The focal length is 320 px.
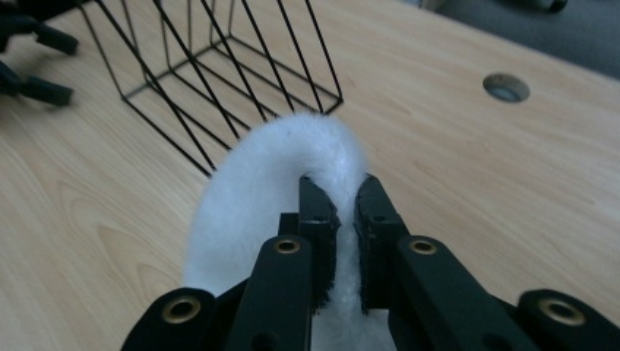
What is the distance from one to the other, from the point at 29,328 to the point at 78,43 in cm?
33.6

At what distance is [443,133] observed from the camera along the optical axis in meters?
0.316

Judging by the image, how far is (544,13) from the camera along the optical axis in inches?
56.09

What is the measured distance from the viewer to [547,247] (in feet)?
0.820

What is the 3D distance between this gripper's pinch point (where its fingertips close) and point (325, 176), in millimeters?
10

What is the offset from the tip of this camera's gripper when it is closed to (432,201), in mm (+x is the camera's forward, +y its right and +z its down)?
(163, 98, 13)

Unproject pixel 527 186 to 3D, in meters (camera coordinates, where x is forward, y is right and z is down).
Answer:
(0.280, 0.194, 0.009)

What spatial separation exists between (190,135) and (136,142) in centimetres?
6.8

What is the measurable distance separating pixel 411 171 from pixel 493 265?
0.328ft

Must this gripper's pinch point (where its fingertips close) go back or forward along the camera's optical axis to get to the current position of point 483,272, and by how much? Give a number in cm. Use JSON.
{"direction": "forward", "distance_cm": 12.9}

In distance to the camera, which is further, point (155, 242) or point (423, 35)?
point (423, 35)

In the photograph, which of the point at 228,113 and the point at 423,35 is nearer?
the point at 228,113

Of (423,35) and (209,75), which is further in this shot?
(423,35)

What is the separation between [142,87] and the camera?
364 millimetres

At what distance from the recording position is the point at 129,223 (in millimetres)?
271

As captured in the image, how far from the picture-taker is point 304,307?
0.053m

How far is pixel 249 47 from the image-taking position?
15.72 inches

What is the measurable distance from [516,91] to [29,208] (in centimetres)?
49.8

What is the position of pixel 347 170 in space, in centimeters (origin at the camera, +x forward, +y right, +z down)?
(11.4, 1.4, -0.2)

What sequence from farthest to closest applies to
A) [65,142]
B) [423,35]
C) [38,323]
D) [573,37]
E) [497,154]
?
[573,37], [423,35], [65,142], [497,154], [38,323]

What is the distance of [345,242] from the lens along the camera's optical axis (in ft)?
0.307

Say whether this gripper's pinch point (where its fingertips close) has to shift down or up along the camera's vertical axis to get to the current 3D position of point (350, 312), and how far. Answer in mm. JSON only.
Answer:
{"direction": "down", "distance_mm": 30}

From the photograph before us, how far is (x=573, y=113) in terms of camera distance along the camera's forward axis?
0.327m

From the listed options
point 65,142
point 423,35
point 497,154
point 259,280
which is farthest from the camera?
point 423,35

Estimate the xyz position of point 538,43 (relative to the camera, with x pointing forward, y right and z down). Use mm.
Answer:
(1316, 962, -557)

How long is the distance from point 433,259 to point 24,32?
1.597ft

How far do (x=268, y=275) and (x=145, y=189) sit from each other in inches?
10.61
